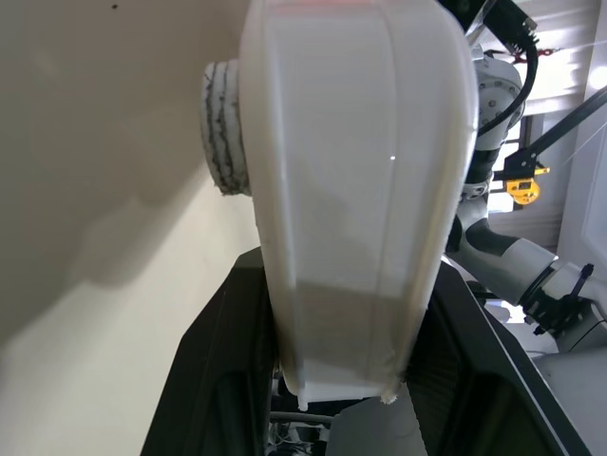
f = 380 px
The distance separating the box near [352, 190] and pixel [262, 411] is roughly 3.9 cm.
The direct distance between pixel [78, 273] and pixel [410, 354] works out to 8.6 cm.
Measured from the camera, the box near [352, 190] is 5.8 cm away.
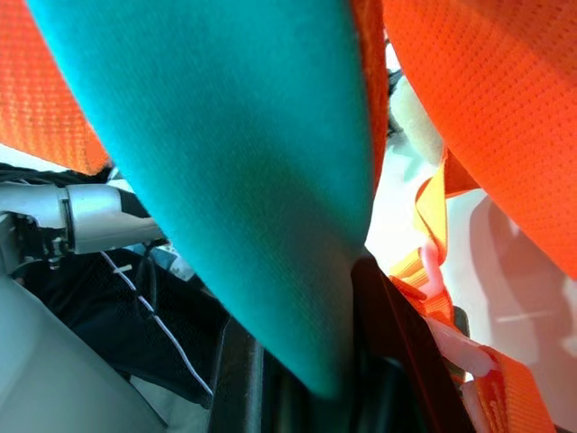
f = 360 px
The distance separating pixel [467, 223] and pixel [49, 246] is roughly 33.0 cm.
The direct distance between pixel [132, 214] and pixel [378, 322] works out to 31.6 cm.
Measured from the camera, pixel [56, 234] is 29.3 cm away.
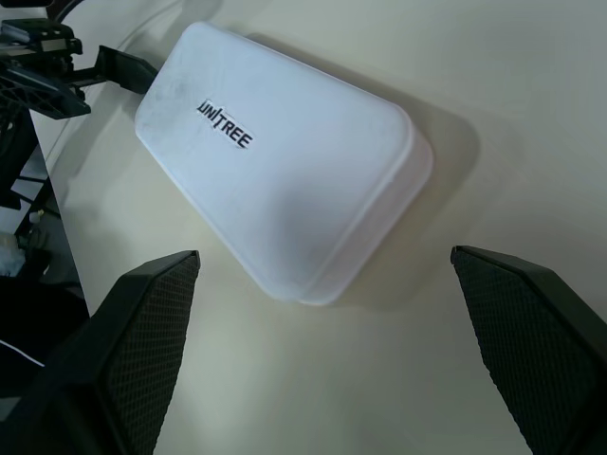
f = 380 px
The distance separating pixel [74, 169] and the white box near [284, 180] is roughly 32.3 cm.
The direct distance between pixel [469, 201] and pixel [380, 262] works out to 4.0 cm.
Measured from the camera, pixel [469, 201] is 13.6 cm away.
